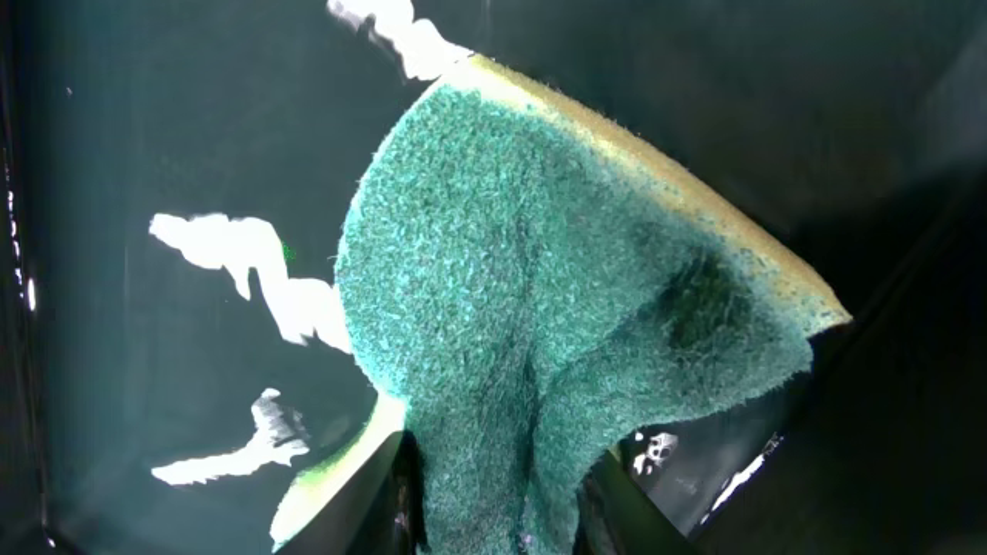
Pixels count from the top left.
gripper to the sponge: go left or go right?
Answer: Looks like right.
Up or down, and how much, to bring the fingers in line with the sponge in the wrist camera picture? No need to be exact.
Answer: You need 38 mm up.
